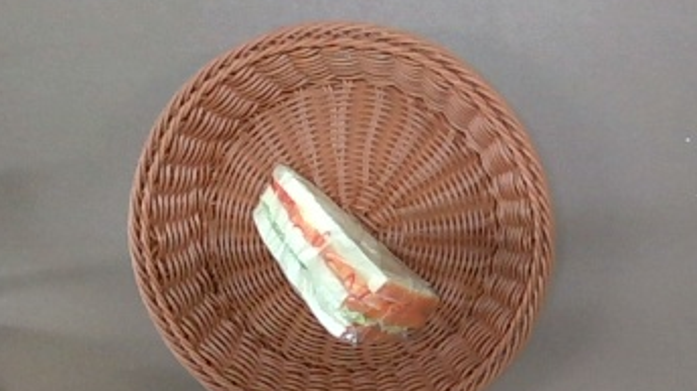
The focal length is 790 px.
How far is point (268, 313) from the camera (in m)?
0.598
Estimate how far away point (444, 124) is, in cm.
56.6
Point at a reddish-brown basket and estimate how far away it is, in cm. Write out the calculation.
Location: (375, 112)
Edges: (130, 229), (552, 229)
Apparent span = 552 - 130 = 422 px
Actual span ~ 29.0 cm
Depth = focal length * actual span / apparent span = 790 * 29.0 / 422 = 54.3 cm
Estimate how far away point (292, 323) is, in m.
0.600
